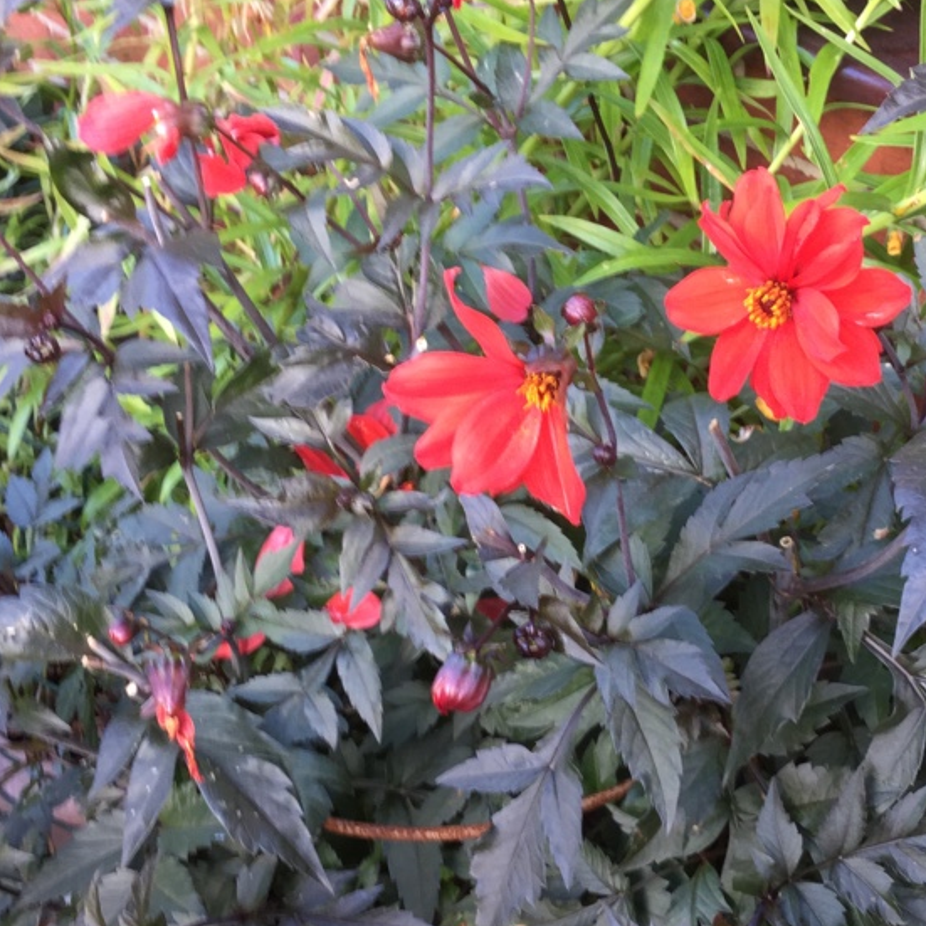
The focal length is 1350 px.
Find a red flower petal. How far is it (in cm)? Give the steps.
Position in the image: (121, 120)
Opposite edges: (78, 136), (170, 101)
Span in the image = sqrt((170 - 78)^2 + (136 - 101)^2) = 98 px
Physical span: about 4.2 cm
Distance = focal length * physical span / span in the image = 1350 * 4.2 / 98 = 57.9 cm
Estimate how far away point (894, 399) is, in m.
0.652
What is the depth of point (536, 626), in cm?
55.7
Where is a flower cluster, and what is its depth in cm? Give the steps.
Position in the image: (787, 298)
Opposite edges: (747, 173), (817, 412)
Span in the image = sqrt((817 - 747)^2 + (412 - 173)^2) = 249 px
Physical span: about 10.1 cm
Distance = focal length * physical span / span in the image = 1350 * 10.1 / 249 = 54.8 cm
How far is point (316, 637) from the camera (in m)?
0.643
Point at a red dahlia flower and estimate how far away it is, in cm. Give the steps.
Position in the image: (493, 415)
Opposite edges: (429, 352), (580, 520)
Span in the image = sqrt((580 - 429)^2 + (520 - 352)^2) = 226 px
Physical span: about 8.6 cm
Distance = focal length * physical span / span in the image = 1350 * 8.6 / 226 = 51.4 cm
